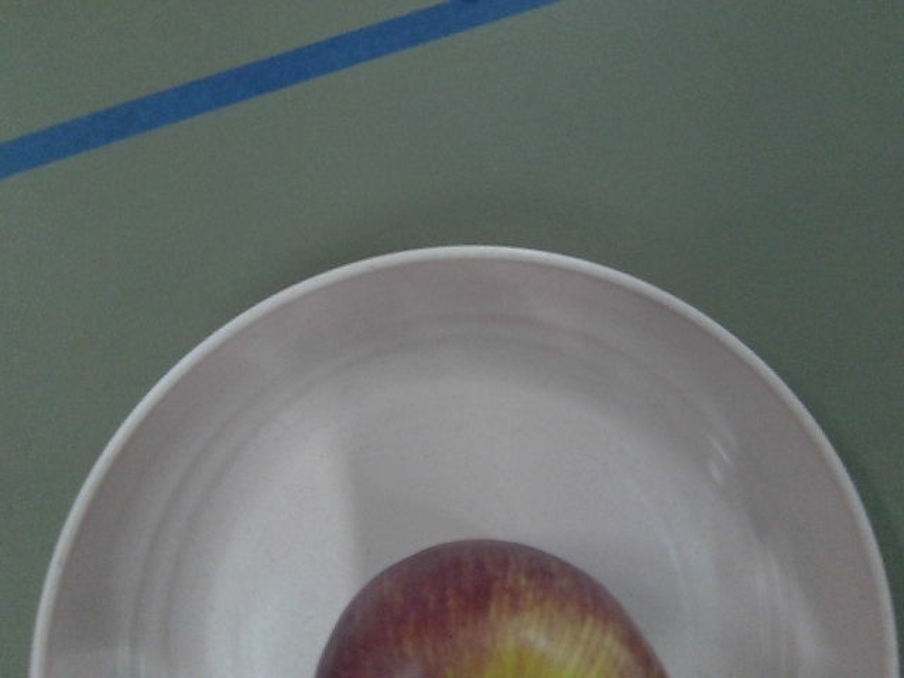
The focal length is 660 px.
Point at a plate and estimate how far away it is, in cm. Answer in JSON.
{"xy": [418, 399], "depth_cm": 17.3}
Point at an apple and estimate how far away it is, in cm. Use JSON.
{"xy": [475, 608], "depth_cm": 12.0}
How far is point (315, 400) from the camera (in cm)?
17.1
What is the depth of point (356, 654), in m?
0.125
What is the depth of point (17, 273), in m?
0.178
